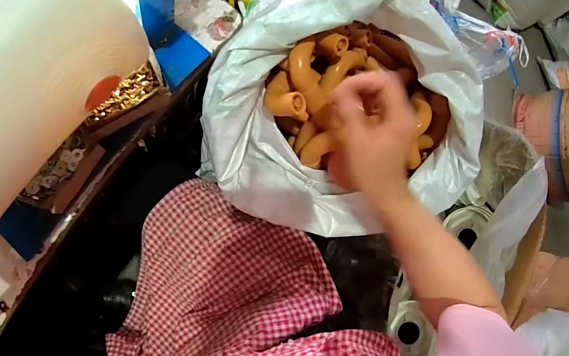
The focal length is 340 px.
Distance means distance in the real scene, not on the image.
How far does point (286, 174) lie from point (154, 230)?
212 millimetres

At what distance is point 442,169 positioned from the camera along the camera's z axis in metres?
0.471

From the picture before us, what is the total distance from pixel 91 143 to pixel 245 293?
0.292 metres

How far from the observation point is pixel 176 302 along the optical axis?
1.625ft

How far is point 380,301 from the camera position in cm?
62.5

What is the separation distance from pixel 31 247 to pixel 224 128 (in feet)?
0.929

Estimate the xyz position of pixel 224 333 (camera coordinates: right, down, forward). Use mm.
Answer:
(-77, 210, 425)

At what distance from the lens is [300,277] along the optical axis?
47.0cm

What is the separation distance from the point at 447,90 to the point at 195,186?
1.287 ft

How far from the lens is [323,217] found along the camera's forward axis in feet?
1.553

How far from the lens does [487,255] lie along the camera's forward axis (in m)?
0.666

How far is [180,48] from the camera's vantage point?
0.394 meters

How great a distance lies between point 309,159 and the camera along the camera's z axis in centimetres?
43.3

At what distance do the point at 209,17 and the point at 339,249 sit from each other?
52.7 centimetres

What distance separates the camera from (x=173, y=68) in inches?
15.43

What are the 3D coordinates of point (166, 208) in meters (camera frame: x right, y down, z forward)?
(-0.172, 0.044, 0.481)

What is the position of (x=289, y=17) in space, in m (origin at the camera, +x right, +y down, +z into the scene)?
(0.010, -0.174, 0.346)
